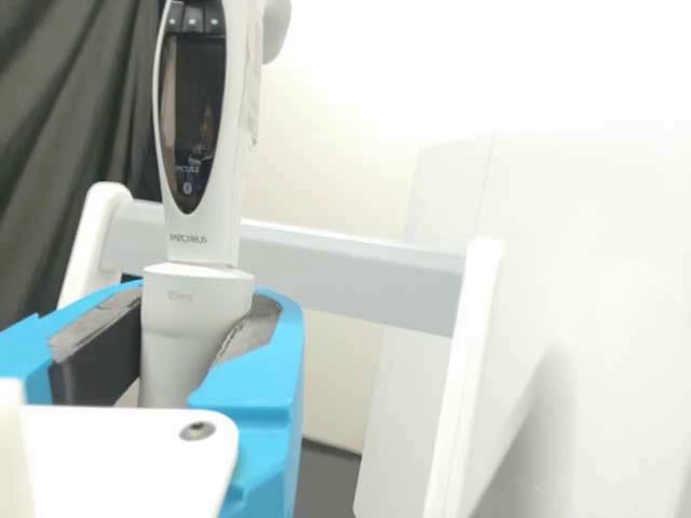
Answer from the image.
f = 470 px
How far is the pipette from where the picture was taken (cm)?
11.4 cm
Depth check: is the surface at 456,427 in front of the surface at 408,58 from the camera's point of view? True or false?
true
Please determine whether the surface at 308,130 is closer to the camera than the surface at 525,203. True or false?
false
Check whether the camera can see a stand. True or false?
true
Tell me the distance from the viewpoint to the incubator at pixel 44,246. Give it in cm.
not in the image
